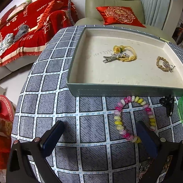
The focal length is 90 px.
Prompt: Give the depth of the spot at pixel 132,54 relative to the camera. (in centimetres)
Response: Approximately 18 cm.

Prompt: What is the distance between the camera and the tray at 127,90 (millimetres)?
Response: Approximately 108 mm.

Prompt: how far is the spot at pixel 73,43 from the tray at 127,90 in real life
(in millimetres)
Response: Approximately 200 mm.

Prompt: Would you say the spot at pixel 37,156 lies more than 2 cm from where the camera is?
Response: Yes.

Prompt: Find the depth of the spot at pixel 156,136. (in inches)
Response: Approximately 2 in.

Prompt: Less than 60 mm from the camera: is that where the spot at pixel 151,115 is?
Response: No.

